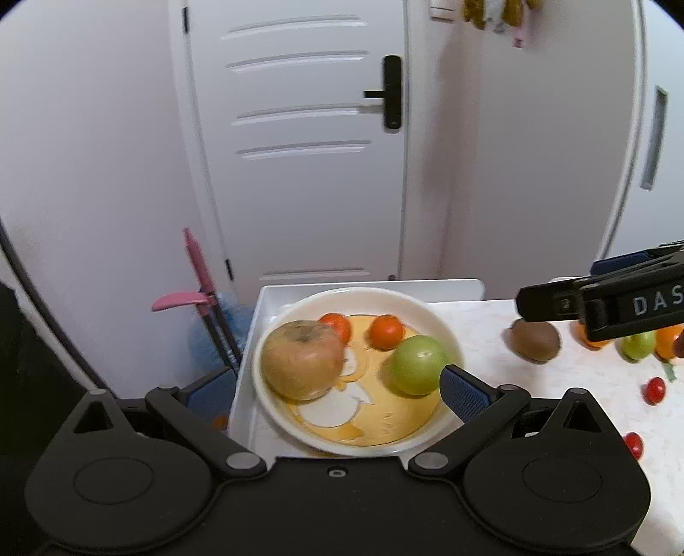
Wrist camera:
camera range to the spot at (140, 213) (cm):
77.3
camera range to the spot at (112, 421) (cm):
6.5
camera range to the spot at (420, 258) (cm):
138.7
camera range to the spot at (589, 357) (cm):
30.1
camera range to the spot at (178, 326) (cm):
101.0
camera range to the spot at (442, 142) (cm):
105.3
the spot at (244, 317) depth estimate (cm):
92.1
direct distance the spot at (420, 258)–the spot at (244, 317) (cm):
82.6
